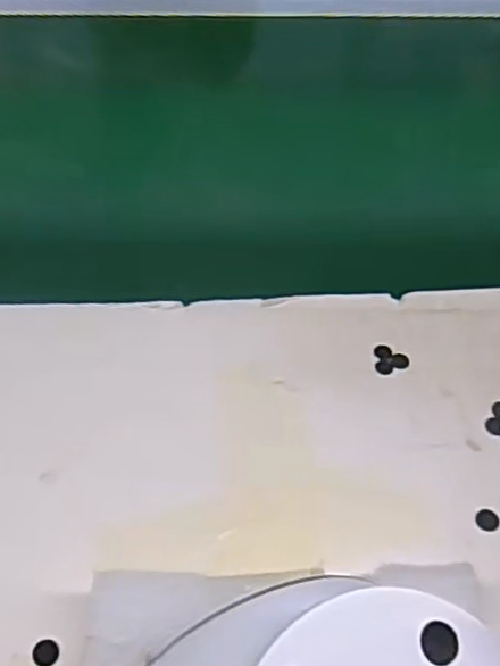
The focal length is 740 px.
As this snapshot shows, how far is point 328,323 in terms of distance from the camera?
420mm

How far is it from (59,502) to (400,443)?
0.546 feet

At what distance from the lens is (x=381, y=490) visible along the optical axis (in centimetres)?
36.1

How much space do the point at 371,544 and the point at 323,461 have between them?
0.044 m

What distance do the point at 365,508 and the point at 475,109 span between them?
3.919ft

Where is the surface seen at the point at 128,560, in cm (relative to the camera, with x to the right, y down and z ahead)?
(-5.3, 9.8, 32.6)

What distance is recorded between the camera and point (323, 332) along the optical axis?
0.416m

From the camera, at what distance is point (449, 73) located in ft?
4.436

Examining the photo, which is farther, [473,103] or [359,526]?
[473,103]

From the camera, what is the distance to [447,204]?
57.36 inches

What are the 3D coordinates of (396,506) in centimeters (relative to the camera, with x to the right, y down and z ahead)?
(6.7, 8.0, 35.6)

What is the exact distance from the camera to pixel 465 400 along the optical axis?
392 mm

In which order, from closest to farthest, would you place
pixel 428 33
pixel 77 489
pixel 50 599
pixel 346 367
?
pixel 50 599 → pixel 77 489 → pixel 346 367 → pixel 428 33

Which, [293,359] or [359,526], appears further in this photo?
[293,359]

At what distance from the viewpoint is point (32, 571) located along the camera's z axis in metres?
0.324

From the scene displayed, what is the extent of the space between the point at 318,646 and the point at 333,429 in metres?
0.203

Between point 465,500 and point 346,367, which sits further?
point 346,367

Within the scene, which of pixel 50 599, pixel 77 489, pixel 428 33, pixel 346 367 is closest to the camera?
pixel 50 599

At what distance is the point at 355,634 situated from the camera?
0.602 ft

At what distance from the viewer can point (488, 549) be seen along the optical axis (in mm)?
343

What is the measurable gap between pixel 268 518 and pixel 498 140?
121.6cm

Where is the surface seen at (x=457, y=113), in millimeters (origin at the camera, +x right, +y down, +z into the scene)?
(386, -411, 1390)

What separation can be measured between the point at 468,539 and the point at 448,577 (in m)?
0.056
